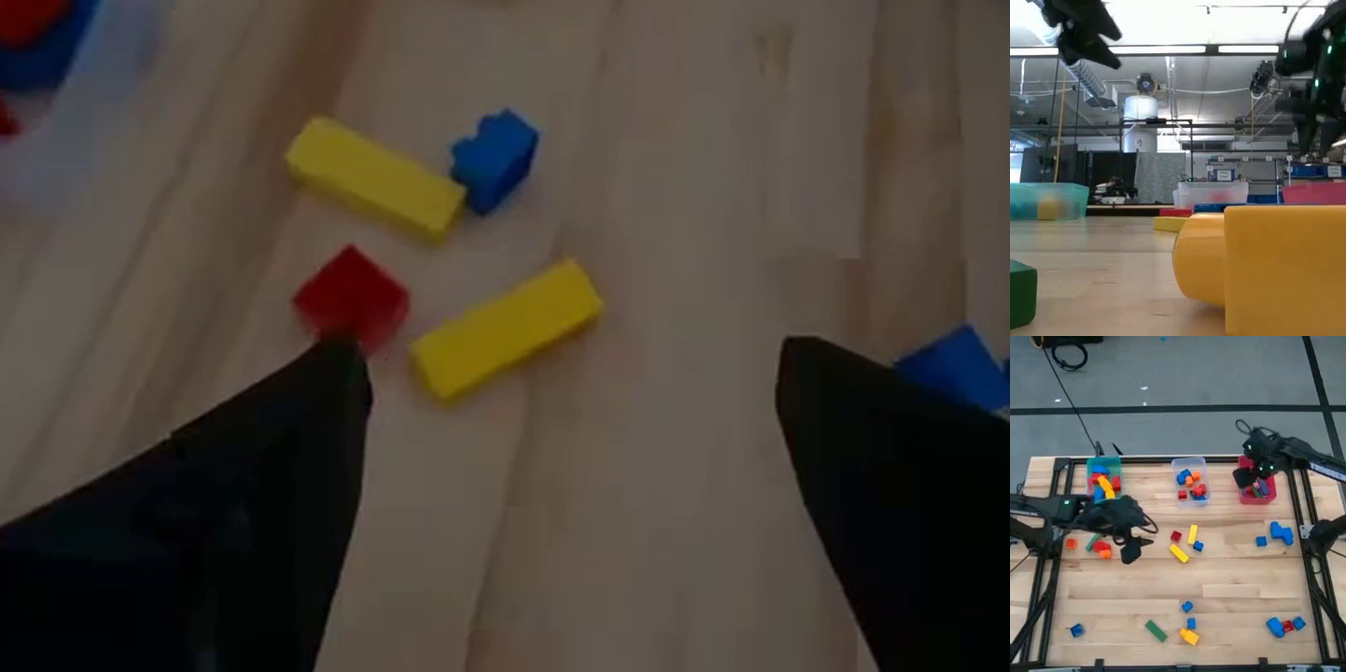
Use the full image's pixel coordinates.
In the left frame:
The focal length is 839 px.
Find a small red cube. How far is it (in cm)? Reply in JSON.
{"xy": [354, 296], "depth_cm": 31.0}
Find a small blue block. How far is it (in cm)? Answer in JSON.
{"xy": [494, 154], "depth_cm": 33.4}
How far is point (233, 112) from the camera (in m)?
0.362
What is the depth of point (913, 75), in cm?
42.6
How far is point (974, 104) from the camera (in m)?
0.423
